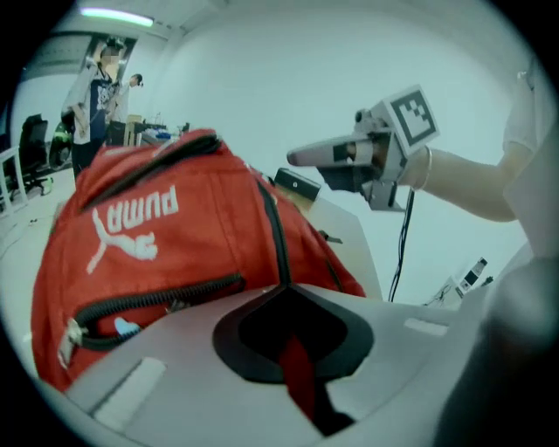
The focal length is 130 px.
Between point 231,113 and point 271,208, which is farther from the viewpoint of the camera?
point 231,113

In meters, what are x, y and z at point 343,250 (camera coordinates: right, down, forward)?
(0.169, 0.076, 0.338)

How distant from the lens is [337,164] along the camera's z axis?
145 mm

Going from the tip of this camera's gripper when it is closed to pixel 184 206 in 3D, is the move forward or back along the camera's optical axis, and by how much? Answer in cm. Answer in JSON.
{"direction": "back", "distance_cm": 2.1}

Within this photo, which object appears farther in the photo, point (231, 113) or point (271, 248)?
point (231, 113)

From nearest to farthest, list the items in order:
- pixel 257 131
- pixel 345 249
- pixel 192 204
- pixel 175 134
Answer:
pixel 192 204 → pixel 345 249 → pixel 257 131 → pixel 175 134

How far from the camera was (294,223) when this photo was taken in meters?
0.176

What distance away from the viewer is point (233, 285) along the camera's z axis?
100mm

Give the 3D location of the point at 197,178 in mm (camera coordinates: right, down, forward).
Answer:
(-76, -40, 104)

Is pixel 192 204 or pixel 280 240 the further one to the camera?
pixel 280 240

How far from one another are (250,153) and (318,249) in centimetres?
98.0

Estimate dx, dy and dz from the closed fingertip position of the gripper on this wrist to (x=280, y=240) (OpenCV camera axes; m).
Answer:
(-0.009, -0.036, 0.017)

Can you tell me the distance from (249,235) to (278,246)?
0.029 m

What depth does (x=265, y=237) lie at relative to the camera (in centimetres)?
12.2

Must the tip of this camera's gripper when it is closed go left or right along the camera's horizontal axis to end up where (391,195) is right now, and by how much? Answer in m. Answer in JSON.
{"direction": "right", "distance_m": 0.141}

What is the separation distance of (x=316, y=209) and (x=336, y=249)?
0.854 feet

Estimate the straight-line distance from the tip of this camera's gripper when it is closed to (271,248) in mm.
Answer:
36

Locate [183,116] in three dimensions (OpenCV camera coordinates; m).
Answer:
(-1.170, -1.271, 1.098)

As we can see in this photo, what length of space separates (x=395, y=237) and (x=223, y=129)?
1.556 metres

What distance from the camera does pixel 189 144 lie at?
0.356 ft

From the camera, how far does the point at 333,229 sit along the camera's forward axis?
43.7 centimetres

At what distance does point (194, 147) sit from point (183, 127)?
165.9 centimetres

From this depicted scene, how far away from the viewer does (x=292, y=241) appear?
0.531 feet

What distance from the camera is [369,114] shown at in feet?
0.433

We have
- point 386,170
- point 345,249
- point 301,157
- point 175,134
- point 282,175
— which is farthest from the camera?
point 175,134

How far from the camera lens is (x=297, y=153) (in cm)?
15.9

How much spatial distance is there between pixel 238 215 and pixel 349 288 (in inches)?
6.86
